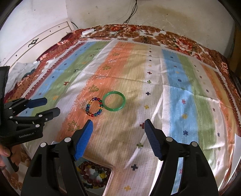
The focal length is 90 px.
depth of the surface at <107, 77>
Roughly 35.5 cm
depth of the surface at <96, 174>
Roughly 15.4 cm
depth of the surface at <193, 138>
Roughly 19.8 cm
